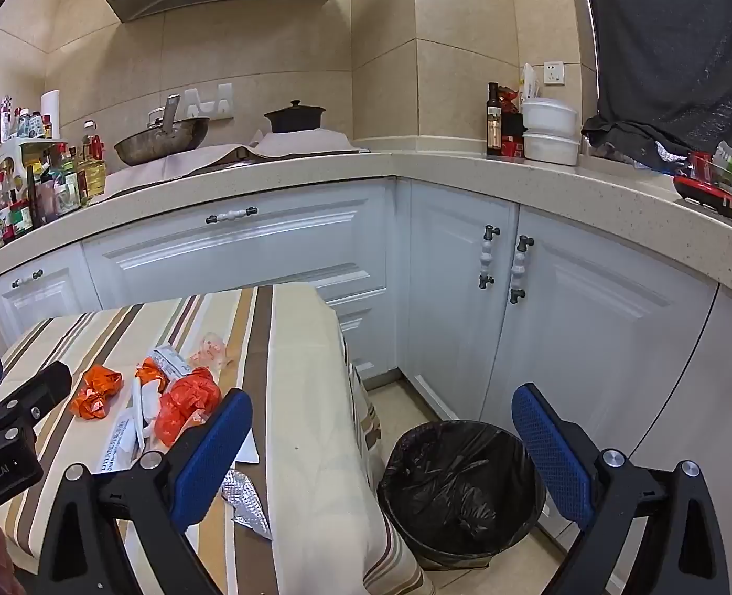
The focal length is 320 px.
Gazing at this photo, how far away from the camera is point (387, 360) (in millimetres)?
1057

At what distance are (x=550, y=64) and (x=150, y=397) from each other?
1307mm

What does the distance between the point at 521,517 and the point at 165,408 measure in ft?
1.75

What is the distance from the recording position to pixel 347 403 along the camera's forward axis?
329mm

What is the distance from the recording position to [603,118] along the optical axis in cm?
70.6

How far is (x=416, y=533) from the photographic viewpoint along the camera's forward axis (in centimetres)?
40.5

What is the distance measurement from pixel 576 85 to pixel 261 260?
1.08m

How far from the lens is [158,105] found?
33.88 inches

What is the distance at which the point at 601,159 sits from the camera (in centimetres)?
69.5

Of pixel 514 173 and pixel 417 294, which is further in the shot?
pixel 417 294

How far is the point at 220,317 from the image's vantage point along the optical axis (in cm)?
48.9

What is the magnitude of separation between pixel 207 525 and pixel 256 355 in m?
0.23

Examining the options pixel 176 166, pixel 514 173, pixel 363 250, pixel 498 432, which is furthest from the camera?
pixel 363 250

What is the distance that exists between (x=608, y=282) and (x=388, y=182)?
0.59 metres

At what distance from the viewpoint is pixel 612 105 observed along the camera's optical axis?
2.144 ft

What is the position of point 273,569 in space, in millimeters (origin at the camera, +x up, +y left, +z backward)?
(-191, 68, -159)

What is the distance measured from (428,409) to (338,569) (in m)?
0.92

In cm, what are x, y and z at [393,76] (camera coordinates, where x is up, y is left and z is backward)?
(71.2, -8.0, -86.0)

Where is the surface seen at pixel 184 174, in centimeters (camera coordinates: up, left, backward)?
(27.7, 41.4, -60.8)

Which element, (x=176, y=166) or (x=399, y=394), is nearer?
(x=176, y=166)

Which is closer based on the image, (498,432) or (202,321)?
(202,321)

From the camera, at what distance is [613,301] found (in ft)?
1.13

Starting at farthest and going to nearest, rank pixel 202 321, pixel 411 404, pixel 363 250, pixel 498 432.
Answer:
pixel 411 404
pixel 363 250
pixel 498 432
pixel 202 321
